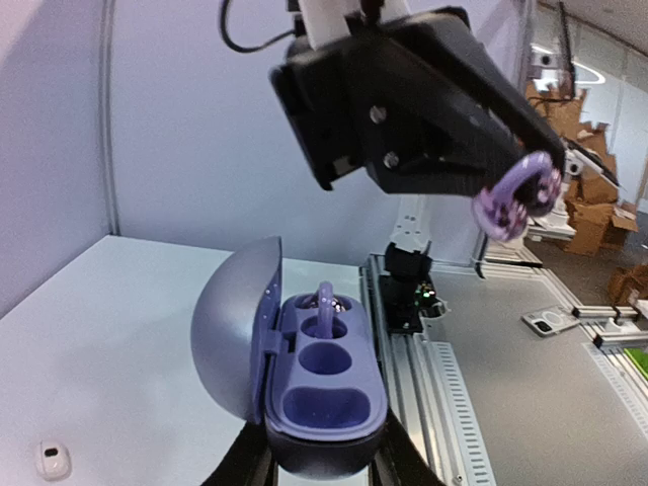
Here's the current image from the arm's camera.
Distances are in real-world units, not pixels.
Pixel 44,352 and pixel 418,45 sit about 65 cm from each other.
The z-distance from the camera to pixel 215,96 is 75 cm.
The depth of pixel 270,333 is 9 cm.
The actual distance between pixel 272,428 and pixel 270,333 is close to 3 cm.
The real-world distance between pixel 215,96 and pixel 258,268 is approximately 78 cm.
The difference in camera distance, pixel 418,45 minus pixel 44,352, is -33 cm.
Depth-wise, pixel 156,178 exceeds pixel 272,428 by 78 cm.
